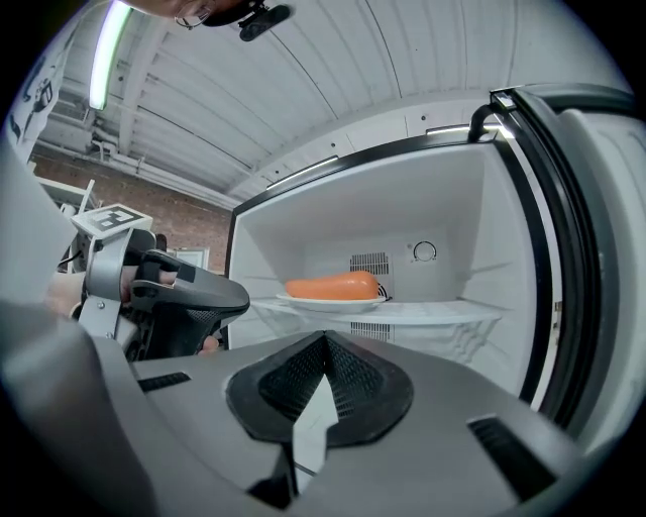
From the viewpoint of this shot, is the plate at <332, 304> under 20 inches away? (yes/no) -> yes
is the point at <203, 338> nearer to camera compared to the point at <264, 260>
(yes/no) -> yes
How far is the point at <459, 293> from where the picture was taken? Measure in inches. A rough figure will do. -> It's 8 inches away.
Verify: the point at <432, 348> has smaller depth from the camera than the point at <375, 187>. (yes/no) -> no
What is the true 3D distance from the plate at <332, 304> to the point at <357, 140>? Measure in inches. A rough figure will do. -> roughly 85 inches
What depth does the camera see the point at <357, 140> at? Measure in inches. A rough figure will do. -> I'd say 65 inches.
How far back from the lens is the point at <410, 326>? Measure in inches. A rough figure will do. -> Close to 10 inches.
